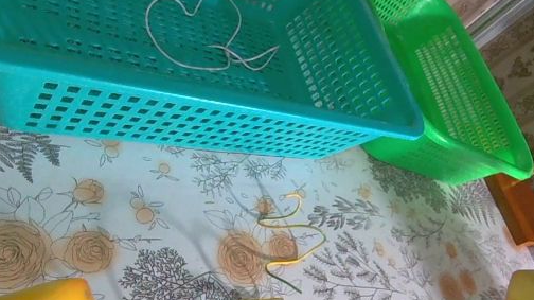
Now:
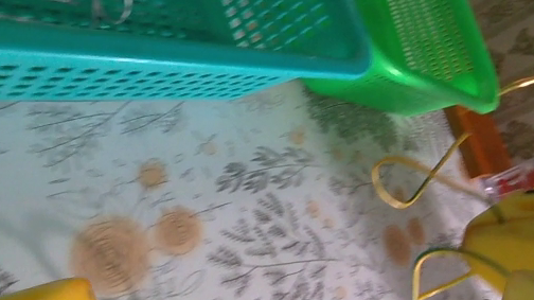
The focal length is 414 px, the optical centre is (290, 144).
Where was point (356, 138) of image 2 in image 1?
[411, 198]
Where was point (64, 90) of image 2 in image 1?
[219, 141]
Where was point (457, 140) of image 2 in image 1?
[501, 210]
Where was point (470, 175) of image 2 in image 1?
[517, 242]
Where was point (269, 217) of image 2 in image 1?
[346, 250]
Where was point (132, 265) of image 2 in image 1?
[254, 267]
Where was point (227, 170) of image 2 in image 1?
[314, 210]
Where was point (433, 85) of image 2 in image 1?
[474, 151]
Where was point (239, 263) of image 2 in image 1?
[326, 279]
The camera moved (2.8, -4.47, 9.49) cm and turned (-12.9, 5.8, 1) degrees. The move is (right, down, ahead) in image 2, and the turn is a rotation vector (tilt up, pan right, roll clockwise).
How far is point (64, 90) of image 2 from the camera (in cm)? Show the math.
Match in image 1: (219, 141)
Lens distortion: small
Corrected for the turn = (219, 141) rotated by (12.9, -5.8, -1) degrees = (171, 46)
Parallax in x = 171 - 64 = 107 px
Pixels from centre = 171 - 290 = -119 px
Depth = (focal length · move right - pixels from centre · move ahead) / parallax = (414 · 2.8 - (-119) · 9.49) / 107 = (1159.2 - (-1129.31)) / 107 = 2288.51 / 107 = 21.4 cm
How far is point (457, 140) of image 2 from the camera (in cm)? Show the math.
Match in image 1: (501, 210)
Lens distortion: small
Corrected for the turn = (501, 210) rotated by (12.9, -5.8, -1) degrees = (449, 112)
Parallax in y = 112 - 140 = -28 px
Pixels from centre = 112 - 144 = -32 px
Depth = (focal length · move down - pixels from centre · move ahead) / parallax = (414 · (-4.47) - (-32) · 9.49) / (-28) = (-1850.58 - (-303.68)) / (-28) = -1546.9 / (-28) = 55.2 cm
